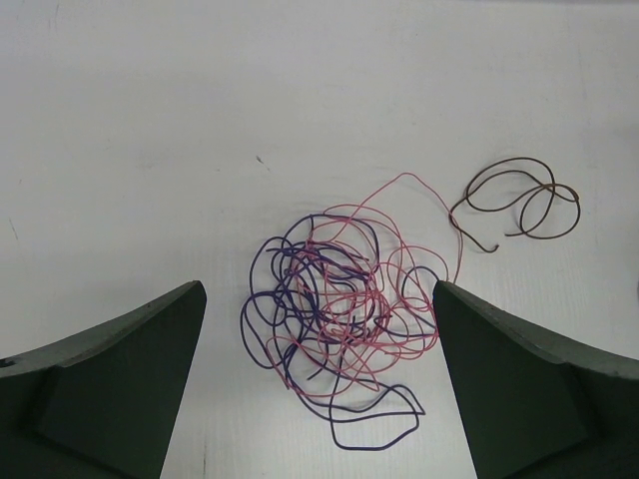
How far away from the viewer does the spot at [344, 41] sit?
13.0in.
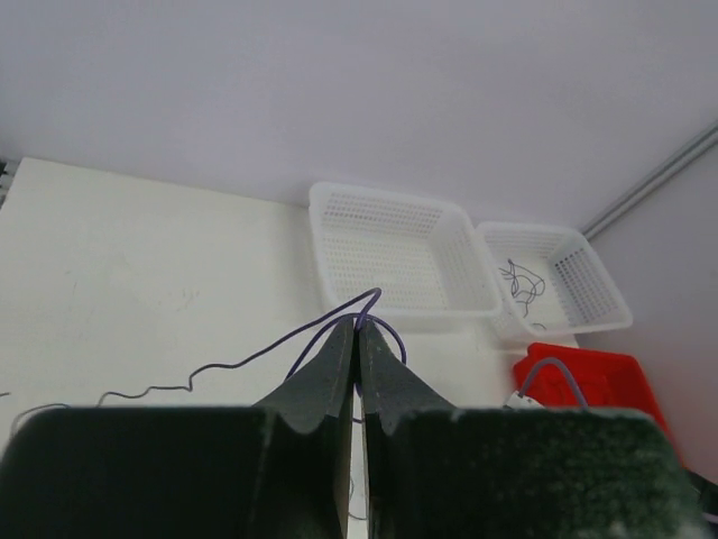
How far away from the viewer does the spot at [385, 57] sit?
24.9in.
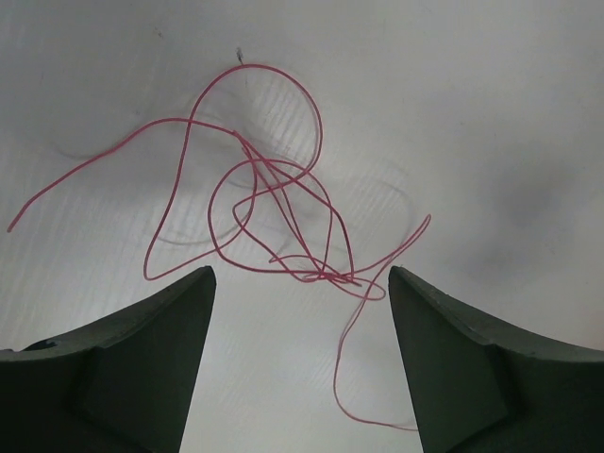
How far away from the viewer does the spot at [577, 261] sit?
12.3in.
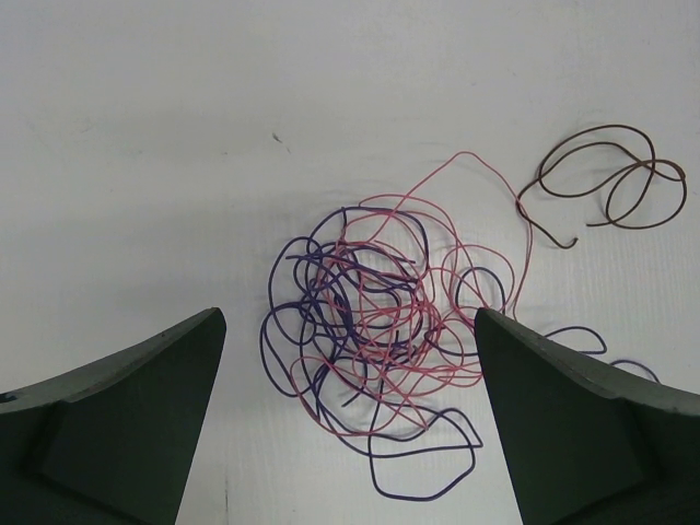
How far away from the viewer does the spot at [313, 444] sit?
11.0in.
